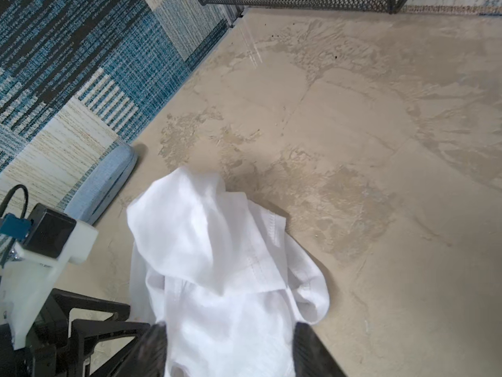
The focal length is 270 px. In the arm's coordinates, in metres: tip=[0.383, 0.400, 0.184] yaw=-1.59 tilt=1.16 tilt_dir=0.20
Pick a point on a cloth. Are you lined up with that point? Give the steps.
Cloth: pixel (215, 283)
Where the gripper would land if lowered vertically: (321, 373)
Gap right in the picture ≈ -0.056 m
Gap up in the picture ≈ 0.054 m
Picture right, in the arm's axes = (cos(yaw), sin(yaw)) = (cos(-1.59), sin(-1.59)) = (-0.019, -1.000)
Picture up, in the arm's axes = (-sin(yaw), cos(yaw)) = (1.000, -0.019)
Move = gap right * picture right + gap up * picture up = -0.056 * (-0.019, -1.000) + 0.054 * (1.000, -0.019) = (0.055, 0.055) m
Goal = tip + move = (0.383, 0.400) + (0.055, 0.055) = (0.438, 0.455) m
Length of the move = sqrt(0.055^2 + 0.055^2) = 0.078 m
Lined up (within 0.02 m)? 0.078 >= 0.02, so no
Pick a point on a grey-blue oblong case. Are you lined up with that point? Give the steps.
Grey-blue oblong case: pixel (107, 182)
Where the gripper would land if lowered vertically: (321, 373)
Gap right in the picture ≈ -0.278 m
Gap up in the picture ≈ 0.248 m
Picture right, in the arm's axes = (cos(yaw), sin(yaw)) = (cos(-1.59), sin(-1.59)) = (-0.019, -1.000)
Picture up, in the arm's axes = (-sin(yaw), cos(yaw)) = (1.000, -0.019)
Move = gap right * picture right + gap up * picture up = -0.278 * (-0.019, -1.000) + 0.248 * (1.000, -0.019) = (0.253, 0.273) m
Goal = tip + move = (0.383, 0.400) + (0.253, 0.273) = (0.636, 0.673) m
Length of the move = sqrt(0.253^2 + 0.273^2) = 0.372 m
Lined up (within 0.02 m)? 0.372 >= 0.02, so no
